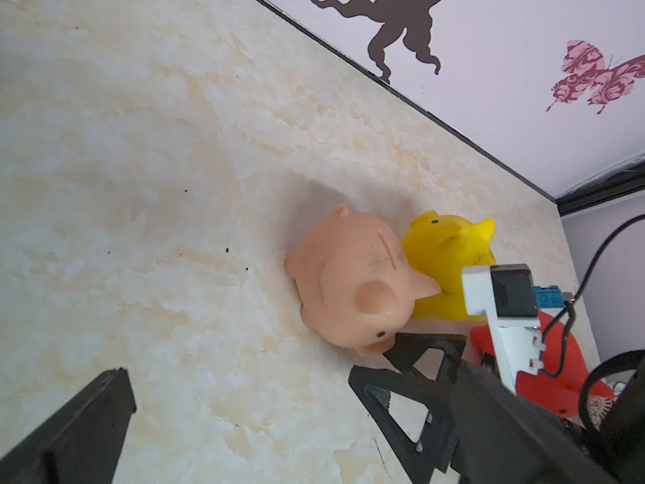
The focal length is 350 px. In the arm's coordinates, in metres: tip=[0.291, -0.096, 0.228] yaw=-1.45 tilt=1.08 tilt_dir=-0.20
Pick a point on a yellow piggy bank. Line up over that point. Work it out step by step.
Yellow piggy bank: pixel (446, 244)
Going straight down, the gripper lands at: (137, 400)
Offset right in the picture ≈ 0.264 m
Offset up in the picture ≈ 0.136 m
Picture right, in the arm's axes = (cos(yaw), sin(yaw)) = (cos(-1.45), sin(-1.45)) = (0.121, -0.993)
Picture up, in the arm's axes = (-sin(yaw), cos(yaw)) = (0.993, 0.121)
Move = offset right × picture right + offset up × picture up = 0.264 × (0.121, -0.993) + 0.136 × (0.993, 0.121) = (0.167, -0.246) m
New position = tip + move = (0.291, -0.096) + (0.167, -0.246) = (0.458, -0.342) m
Distance to move = √(0.167² + (-0.246)²) = 0.297 m
Already lined up (within 0.02 m)? 0.297 ≥ 0.02, so no
